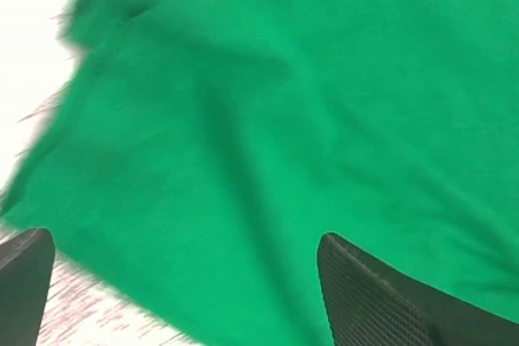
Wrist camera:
The green cloth near column 364, row 42 lies ahead of the gripper tips, along the gripper axis, by 11.4 centimeters.
The green cloth near column 364, row 42 is positioned to the gripper's right.
